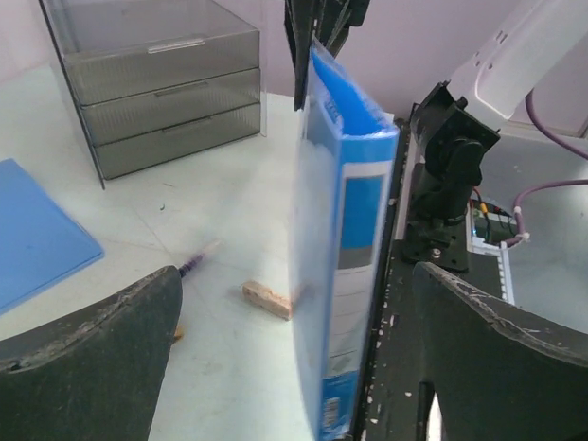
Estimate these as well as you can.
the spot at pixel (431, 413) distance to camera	13 inches
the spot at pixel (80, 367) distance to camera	3 inches
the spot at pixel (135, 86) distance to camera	19 inches
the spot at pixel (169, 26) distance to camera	23 inches
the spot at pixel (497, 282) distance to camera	17 inches
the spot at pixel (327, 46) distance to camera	11 inches
